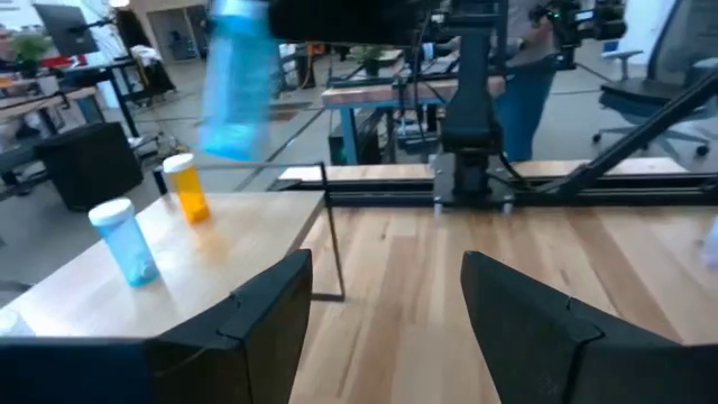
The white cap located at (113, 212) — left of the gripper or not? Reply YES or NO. YES
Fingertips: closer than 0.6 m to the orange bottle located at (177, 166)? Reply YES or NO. YES
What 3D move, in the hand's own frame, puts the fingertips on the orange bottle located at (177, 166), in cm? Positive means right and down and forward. (-17.7, 2.4, 22.1)
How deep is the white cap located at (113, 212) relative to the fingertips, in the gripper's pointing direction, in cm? 13.6
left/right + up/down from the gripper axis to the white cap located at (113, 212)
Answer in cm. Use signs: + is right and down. (-18.2, 3.5)
